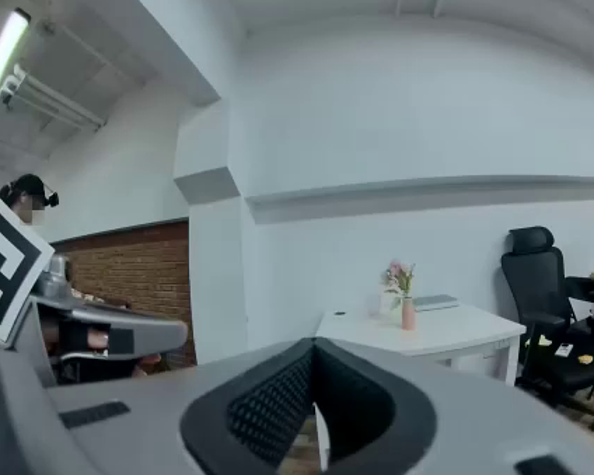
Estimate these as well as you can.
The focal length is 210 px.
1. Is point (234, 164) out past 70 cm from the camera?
Yes
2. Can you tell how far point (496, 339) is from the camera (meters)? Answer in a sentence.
Point (496, 339) has a depth from the camera of 0.515 m.
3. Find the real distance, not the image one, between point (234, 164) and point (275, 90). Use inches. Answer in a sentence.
The real-world distance between point (234, 164) and point (275, 90) is approximately 26.7 in.
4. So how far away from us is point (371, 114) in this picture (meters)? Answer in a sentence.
From the lens, point (371, 114) is about 1.168 m away.
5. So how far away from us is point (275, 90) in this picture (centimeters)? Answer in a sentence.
Point (275, 90) lies at roughly 135.6 cm from the camera.
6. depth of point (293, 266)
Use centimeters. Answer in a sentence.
The distance between the lens and point (293, 266) is 132.9 cm.
